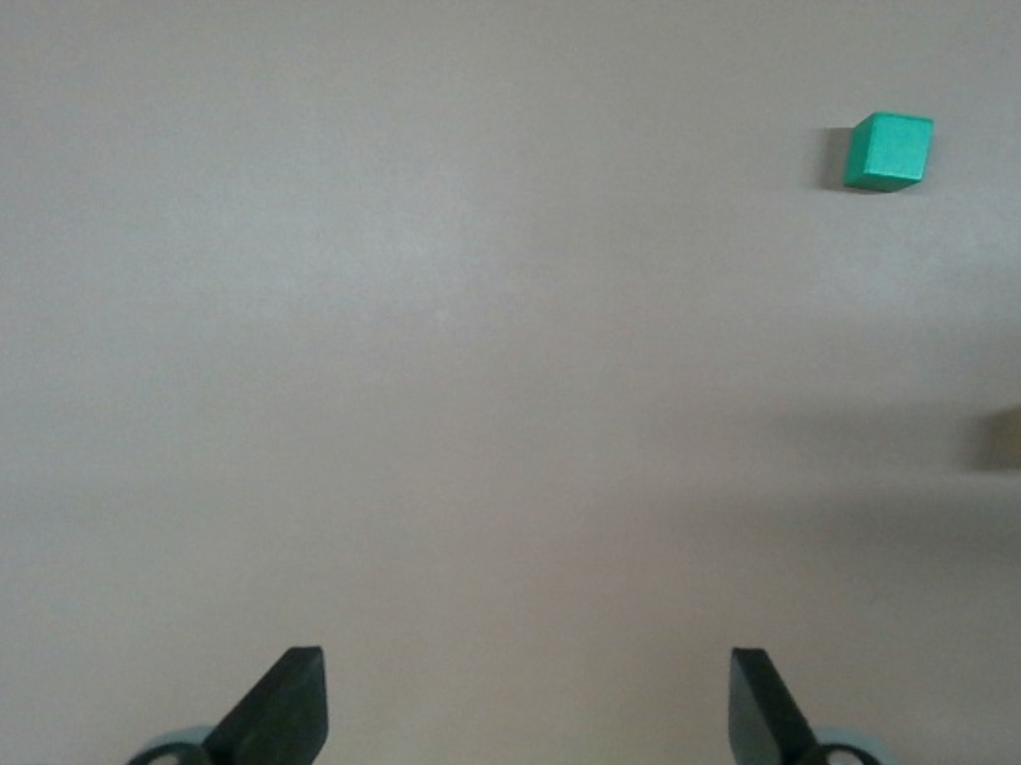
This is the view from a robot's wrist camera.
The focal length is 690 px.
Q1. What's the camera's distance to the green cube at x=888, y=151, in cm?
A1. 55.4 centimetres

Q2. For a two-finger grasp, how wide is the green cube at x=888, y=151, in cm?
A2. 6.0 centimetres

